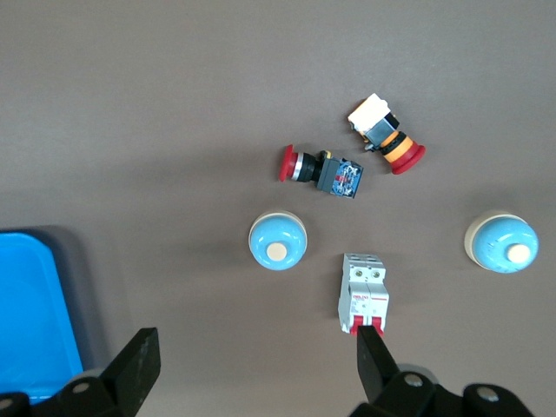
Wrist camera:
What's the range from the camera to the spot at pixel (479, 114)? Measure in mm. From the lens, the spot at pixel (479, 114) is about 333 millimetres away.
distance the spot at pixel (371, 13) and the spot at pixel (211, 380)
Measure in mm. In the real scene, the spot at pixel (371, 13) and the spot at pixel (211, 380) are separated by 457 millimetres, point to point.
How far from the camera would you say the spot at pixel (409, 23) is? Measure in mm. The distance between the lens and the spot at pixel (409, 23) is 315 millimetres.
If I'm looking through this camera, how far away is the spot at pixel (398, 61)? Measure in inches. The spot at pixel (398, 61) is at a depth of 12.8 inches.
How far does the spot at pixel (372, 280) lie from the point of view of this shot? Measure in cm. Along the camera's viewing axis, the spot at pixel (372, 280) is 34.0 centimetres out.
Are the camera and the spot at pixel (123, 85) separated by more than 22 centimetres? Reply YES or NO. YES.
